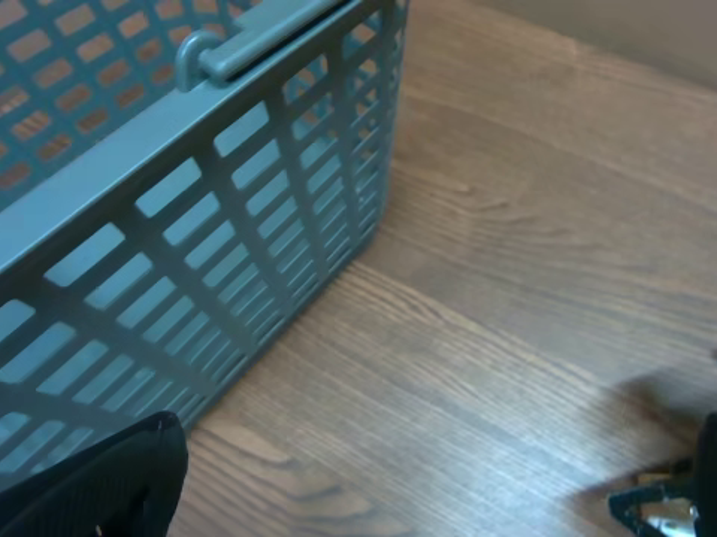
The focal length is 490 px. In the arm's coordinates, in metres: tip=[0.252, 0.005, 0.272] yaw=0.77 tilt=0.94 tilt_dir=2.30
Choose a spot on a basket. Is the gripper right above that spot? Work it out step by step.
Basket: at (136, 275)
Spot straight below the gripper: (404, 497)
Gap right in the picture ≈ -0.112 m
Gap up in the picture ≈ 0.071 m
Picture right, in the arm's axes = (cos(yaw), sin(yaw)) = (cos(0.77), sin(0.77)) = (0.718, 0.696)
Picture up, in the arm's axes = (-sin(yaw), cos(yaw)) = (-0.696, 0.718)
Move = gap right × picture right + gap up × picture up = -0.112 × (0.718, 0.696) + 0.071 × (-0.696, 0.718) = (-0.130, -0.027) m
New position = tip + move = (0.252, 0.005) + (-0.130, -0.027) = (0.122, -0.022) m
Length of the move = √((-0.130)² + (-0.027)²) = 0.133 m
Lined up (within 0.02 m)? 0.133 ≥ 0.02, so no
